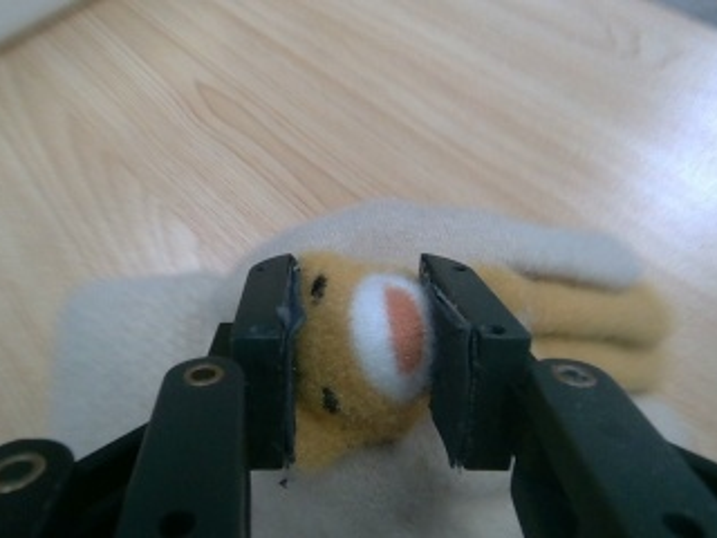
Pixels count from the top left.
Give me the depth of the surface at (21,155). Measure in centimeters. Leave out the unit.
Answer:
19.4
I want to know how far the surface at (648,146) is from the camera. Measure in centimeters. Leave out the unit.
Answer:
22.3
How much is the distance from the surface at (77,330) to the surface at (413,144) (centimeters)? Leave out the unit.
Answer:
15.2
